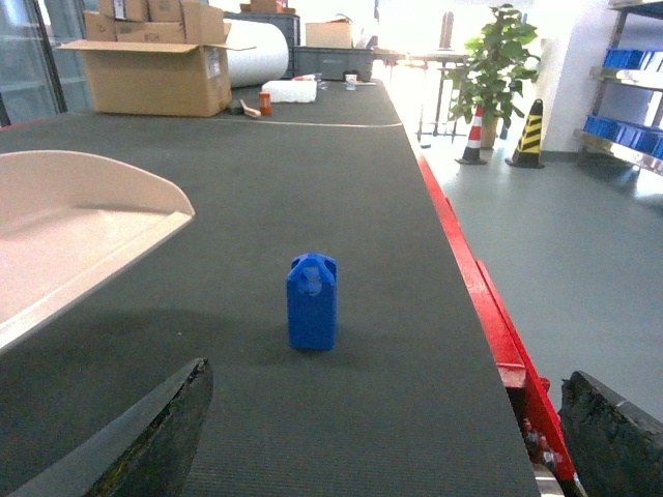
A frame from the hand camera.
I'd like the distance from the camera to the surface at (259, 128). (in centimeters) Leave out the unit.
138.0
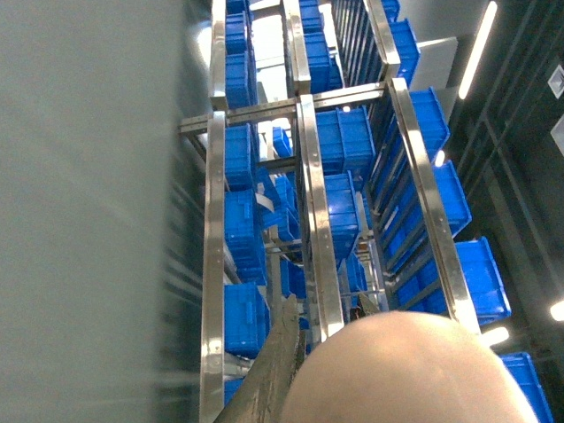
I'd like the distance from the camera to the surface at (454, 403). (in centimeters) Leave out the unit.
6.0
